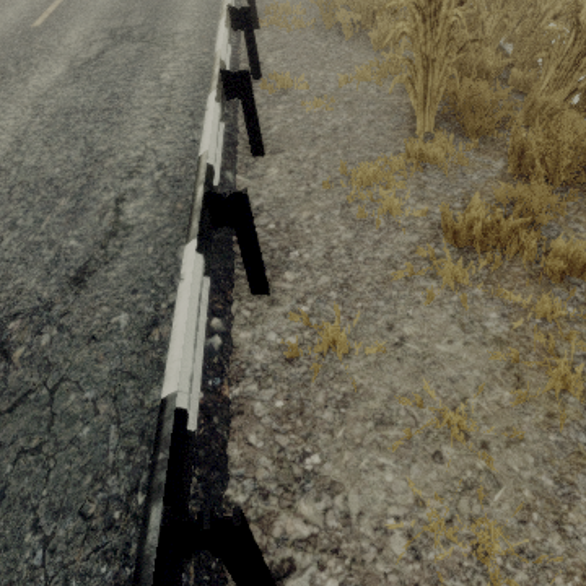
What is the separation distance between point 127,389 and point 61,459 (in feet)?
1.74

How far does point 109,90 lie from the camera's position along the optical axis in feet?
21.6

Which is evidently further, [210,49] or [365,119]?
[210,49]

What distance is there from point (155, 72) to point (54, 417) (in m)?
5.36

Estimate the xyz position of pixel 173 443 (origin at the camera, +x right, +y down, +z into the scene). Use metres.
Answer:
(-0.49, 0.60, 2.12)

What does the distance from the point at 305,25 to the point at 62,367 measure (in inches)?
267

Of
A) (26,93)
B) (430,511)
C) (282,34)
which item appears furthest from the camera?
(282,34)

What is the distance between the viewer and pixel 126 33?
8244 millimetres

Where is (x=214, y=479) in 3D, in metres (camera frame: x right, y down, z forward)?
(-0.43, 0.99, 2.85)

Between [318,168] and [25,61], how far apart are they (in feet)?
19.1

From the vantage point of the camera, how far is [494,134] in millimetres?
5010

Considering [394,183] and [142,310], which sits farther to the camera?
[394,183]

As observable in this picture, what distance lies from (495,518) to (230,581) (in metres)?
1.31

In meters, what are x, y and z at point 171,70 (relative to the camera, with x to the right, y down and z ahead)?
(-1.67, -3.05, 6.88)

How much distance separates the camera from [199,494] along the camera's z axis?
2.76 m

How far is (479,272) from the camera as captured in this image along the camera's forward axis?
3.80 m

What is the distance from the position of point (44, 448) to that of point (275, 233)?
236 centimetres

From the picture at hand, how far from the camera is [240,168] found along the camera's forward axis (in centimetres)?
516

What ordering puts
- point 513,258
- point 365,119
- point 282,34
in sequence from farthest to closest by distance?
1. point 282,34
2. point 365,119
3. point 513,258

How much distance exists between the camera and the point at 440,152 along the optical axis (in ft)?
15.5

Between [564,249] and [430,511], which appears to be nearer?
[430,511]

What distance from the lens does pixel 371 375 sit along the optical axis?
10.8 ft

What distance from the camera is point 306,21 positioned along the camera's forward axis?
8.11 m
